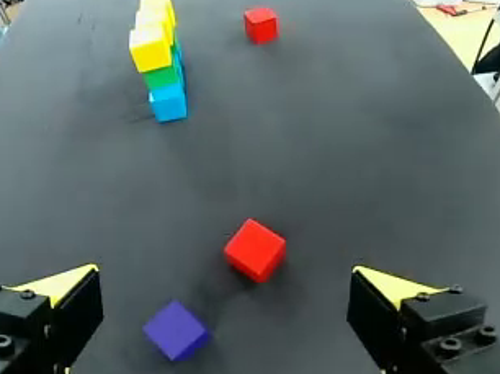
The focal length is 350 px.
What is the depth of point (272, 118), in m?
0.33
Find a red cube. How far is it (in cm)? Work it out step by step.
Pixel: (257, 249)
Edge pixels: (241, 272), (269, 230)
Size in pixels = sqrt((269 - 241)**2 + (272 - 230)**2) = 50 px
Real size ~ 3.5 cm
Depth = focal length * real size / size in pixels = 350 * 3.5 / 50 = 24.5 cm
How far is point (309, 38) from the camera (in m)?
0.39
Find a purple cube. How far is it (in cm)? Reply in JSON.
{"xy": [177, 330], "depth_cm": 19.6}
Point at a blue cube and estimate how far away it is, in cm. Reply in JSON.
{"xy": [165, 98], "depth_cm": 32.0}
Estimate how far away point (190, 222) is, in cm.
27.4
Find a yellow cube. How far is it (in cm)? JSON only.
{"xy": [147, 41], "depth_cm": 28.1}
